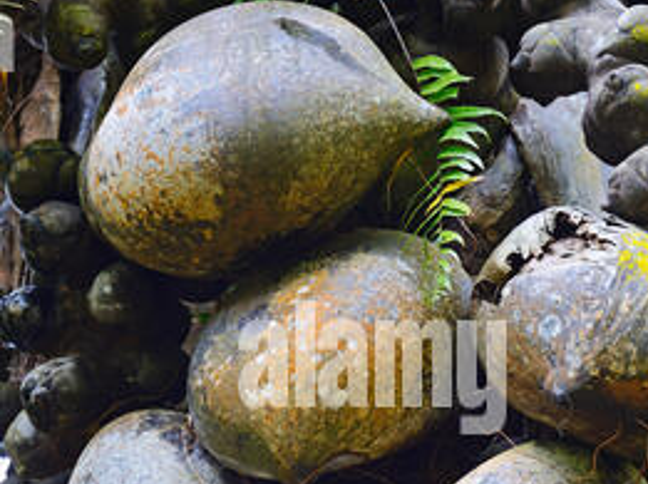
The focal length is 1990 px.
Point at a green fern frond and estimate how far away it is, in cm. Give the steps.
Position in the image: (450, 165)
Opposite edges: (435, 296), (450, 63)
Size in pixels = √((450 - 435)² + (296 - 63)²) = 233 px
Real size ≈ 26.8 cm
Depth = focal length · real size / size in pixels = 1990 · 26.8 / 233 = 228.9 cm
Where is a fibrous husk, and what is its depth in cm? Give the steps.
Position in the image: (247, 137)
Opposite edges: (88, 212), (391, 68)
Size in pixels = √((391 - 88)² + (212 - 68)²) = 335 px
Real size ≈ 36.4 cm
Depth = focal length · real size / size in pixels = 1990 · 36.4 / 335 = 216.2 cm
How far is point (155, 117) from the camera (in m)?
2.163
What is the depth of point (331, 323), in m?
2.132
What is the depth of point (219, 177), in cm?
212.9
